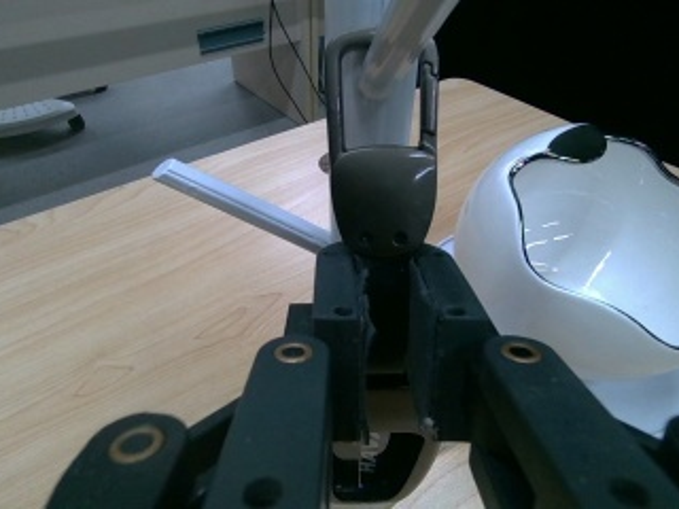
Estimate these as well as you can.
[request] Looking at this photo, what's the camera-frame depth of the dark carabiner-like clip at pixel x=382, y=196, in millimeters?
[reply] approximately 95 mm
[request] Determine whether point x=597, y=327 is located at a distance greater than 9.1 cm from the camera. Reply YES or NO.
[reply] YES
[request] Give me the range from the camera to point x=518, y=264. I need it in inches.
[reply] approximately 7.8 in
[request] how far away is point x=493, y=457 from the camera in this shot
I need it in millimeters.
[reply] approximately 71 mm
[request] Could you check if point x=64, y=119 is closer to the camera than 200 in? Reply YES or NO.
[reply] YES
